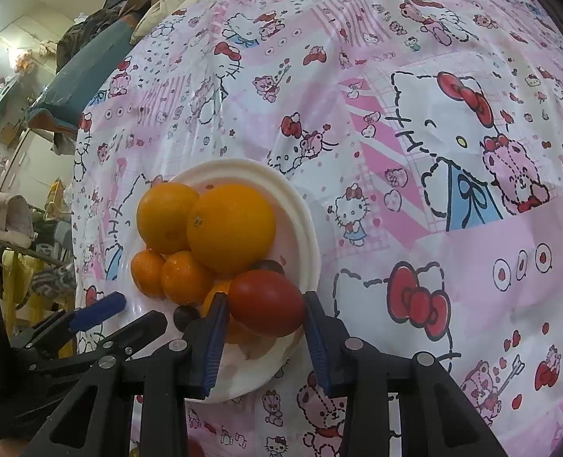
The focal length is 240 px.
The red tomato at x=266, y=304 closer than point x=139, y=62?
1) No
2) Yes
2
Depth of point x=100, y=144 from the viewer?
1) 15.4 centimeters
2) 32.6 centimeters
2
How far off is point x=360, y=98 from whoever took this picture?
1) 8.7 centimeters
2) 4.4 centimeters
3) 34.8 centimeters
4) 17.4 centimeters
4
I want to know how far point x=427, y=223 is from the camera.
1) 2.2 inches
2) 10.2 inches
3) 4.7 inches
3
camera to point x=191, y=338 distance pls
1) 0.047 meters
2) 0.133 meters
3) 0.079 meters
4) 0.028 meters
3
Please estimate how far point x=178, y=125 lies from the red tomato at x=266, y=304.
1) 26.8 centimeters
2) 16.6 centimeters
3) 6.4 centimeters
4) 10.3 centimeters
1
